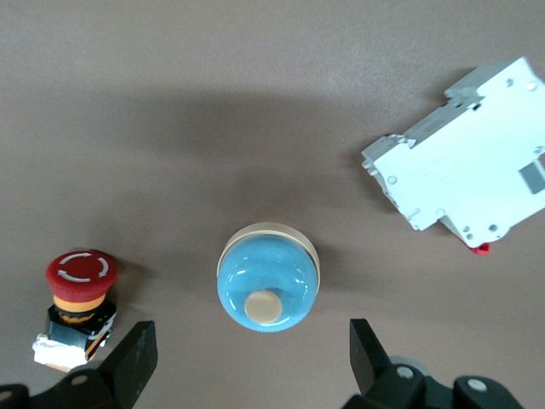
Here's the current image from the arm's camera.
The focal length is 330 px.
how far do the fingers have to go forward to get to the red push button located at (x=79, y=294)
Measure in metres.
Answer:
0.027 metres.
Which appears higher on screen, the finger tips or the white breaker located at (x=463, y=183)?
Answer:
The white breaker located at (x=463, y=183).
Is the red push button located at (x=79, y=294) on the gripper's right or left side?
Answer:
Left.
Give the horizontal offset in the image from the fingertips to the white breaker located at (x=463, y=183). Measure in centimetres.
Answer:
Right by 9.9 centimetres.
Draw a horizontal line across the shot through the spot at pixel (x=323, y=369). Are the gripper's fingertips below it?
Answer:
No.
